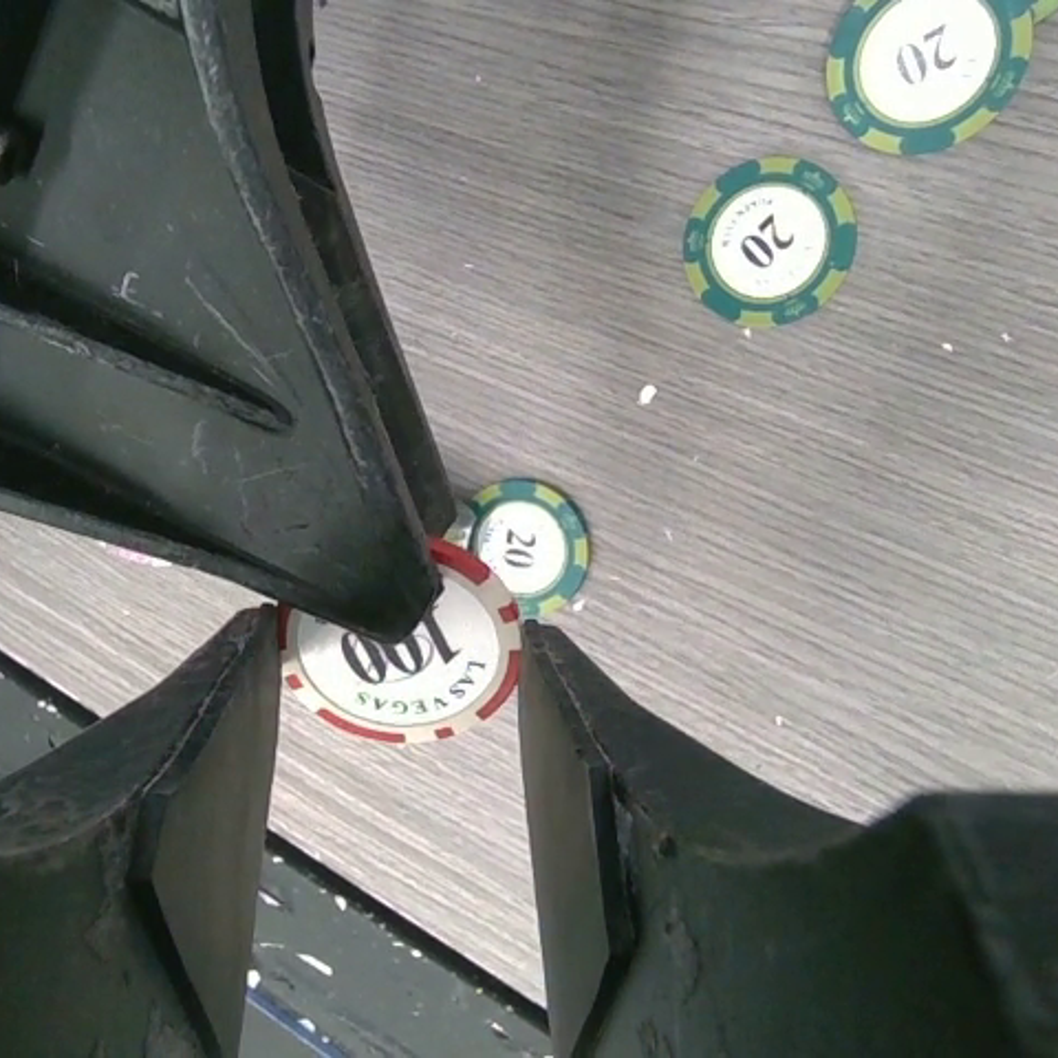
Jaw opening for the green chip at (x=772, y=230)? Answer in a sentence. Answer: In reality, the green chip at (x=772, y=230) is 3.9 centimeters wide.
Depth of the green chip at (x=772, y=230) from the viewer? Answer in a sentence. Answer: From the viewpoint of this photo, the green chip at (x=772, y=230) is 22.9 centimeters away.
